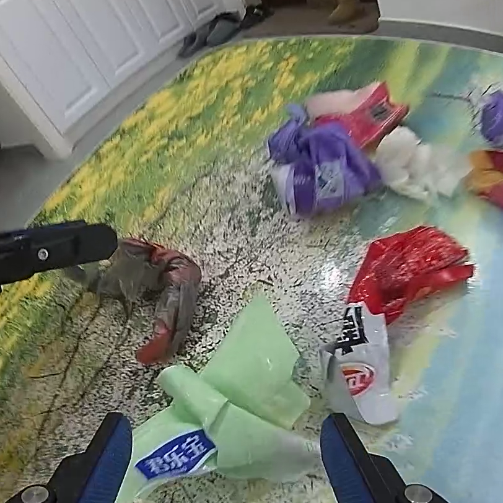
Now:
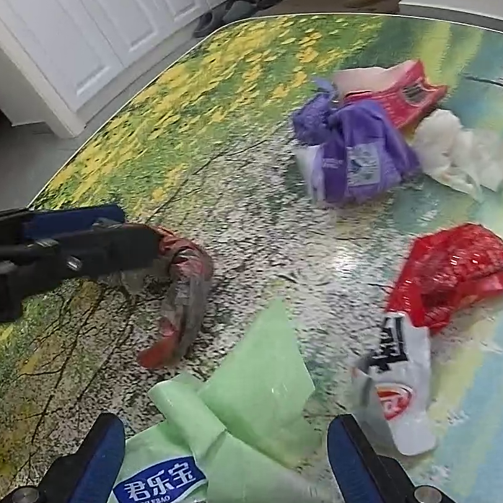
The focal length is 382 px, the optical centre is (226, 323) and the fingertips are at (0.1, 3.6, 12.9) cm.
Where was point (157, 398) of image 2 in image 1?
[165, 380]
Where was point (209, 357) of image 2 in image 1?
[198, 352]
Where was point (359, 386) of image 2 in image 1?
[326, 365]
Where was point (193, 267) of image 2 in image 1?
[183, 274]
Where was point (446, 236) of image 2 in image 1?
[401, 238]
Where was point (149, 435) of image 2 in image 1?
[157, 419]
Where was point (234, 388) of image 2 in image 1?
[231, 366]
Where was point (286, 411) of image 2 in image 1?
[279, 379]
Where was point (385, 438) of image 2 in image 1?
[352, 411]
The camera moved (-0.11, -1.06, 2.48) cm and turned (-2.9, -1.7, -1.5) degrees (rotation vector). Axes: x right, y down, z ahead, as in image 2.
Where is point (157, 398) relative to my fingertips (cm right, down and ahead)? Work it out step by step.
Same point in image 1: (165, 380)
Lens distortion: small
Corrected for the turn = (165, 380) rotated by (2.9, 1.7, 1.5) degrees = (176, 359)
Disparity in y = 359 - 398 = -39 px
Pixels from centre = 359 - 323 = 36 px
Depth = (focal length * move down - pixels from centre * move ahead) / disparity = (382 * (-1.06) - 36 * 2.48) / (-39) = (-404.92 - 89.28) / (-39) = -494.2 / (-39) = 12.7 cm
Right of the camera = (x - centre x) * depth / focal length = (157 - 226) * 12.7 / 382 = -2.3 cm
Down from the camera = (y - centre y) * depth / focal length = (398 - 323) * 12.7 / 382 = 2.5 cm
From the fingertips = (right, down, depth) - fingertips = (-2.3, 2.5, 12.7) - (0.1, 3.6, 12.9) = (-2.4, -1.1, -0.2) cm
Would the fingertips close on that exact spot? maybe
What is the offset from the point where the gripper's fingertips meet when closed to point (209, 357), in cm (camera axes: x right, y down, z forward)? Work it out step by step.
Same point in image 1: (198, 352)
Lens distortion: small
Corrected for the turn = (198, 352) rotated by (2.9, 1.7, 1.5) degrees = (209, 332)
Disparity in y = 332 - 357 = -25 px
Pixels from centre = 332 - 323 = 9 px
Depth = (focal length * move down - pixels from centre * move ahead) / disparity = (382 * (-1.06) - 9 * 2.48) / (-25) = (-404.92 - 22.32) / (-25) = -427.24 / (-25) = 17.1 cm
Right of the camera = (x - centre x) * depth / focal length = (209 - 226) * 17.1 / 382 = -0.8 cm
Down from the camera = (y - centre y) * depth / focal length = (357 - 323) * 17.1 / 382 = 1.5 cm
From the fingertips = (right, down, depth) - fingertips = (-0.8, 1.5, 17.1) - (0.1, 3.6, 12.9) = (-0.9, -2.1, 4.2) cm
Would the fingertips close on that exact spot? no
